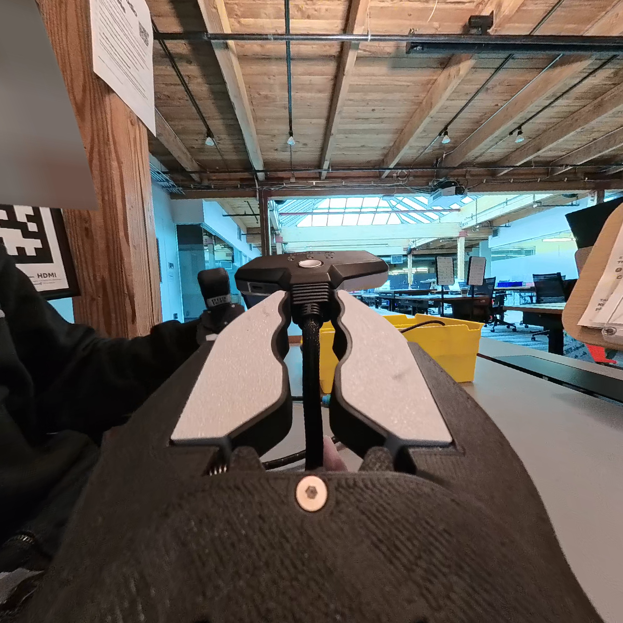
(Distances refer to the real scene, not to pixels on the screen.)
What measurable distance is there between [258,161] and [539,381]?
512.3 centimetres

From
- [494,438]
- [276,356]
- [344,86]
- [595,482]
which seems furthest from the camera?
[344,86]

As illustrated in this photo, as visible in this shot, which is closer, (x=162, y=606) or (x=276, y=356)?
(x=162, y=606)

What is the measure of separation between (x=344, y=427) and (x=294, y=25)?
3.724 m

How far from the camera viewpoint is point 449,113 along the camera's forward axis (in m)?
3.876

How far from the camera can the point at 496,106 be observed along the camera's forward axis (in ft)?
12.325

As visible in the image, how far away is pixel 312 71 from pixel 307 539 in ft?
13.633

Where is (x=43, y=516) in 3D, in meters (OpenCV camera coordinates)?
(-0.253, 0.193, 0.247)

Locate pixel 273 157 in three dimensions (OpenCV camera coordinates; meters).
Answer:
(-0.708, -2.891, 4.897)

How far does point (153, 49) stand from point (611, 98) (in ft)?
18.929

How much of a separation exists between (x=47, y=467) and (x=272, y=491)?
38.0cm

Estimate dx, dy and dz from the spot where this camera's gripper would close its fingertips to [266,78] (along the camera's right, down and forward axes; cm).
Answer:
(-53.8, -278.0, 298.6)

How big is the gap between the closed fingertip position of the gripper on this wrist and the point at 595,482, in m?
0.289

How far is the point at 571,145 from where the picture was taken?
4.859 m

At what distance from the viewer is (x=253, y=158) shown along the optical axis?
14.511 feet

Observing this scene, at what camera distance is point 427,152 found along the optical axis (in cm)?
492.1

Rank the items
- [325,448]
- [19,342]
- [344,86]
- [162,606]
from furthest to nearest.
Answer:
[344,86] → [19,342] → [325,448] → [162,606]

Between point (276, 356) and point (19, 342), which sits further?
point (19, 342)

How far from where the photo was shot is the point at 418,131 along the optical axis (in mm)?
3791

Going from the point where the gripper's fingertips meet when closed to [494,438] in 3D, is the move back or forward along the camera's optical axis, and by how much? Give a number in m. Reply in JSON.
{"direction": "back", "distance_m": 0.081}

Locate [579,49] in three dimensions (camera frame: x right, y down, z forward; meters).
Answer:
(2.450, -2.396, 2.393)

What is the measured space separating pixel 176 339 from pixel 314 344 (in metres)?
0.395

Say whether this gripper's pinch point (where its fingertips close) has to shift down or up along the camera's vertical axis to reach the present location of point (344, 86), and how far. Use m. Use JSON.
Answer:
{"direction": "up", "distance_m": 2.530}

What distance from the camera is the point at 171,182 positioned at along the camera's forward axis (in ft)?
15.064

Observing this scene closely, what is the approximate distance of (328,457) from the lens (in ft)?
0.433

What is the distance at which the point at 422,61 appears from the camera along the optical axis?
297.4 centimetres

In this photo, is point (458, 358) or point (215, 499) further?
point (458, 358)
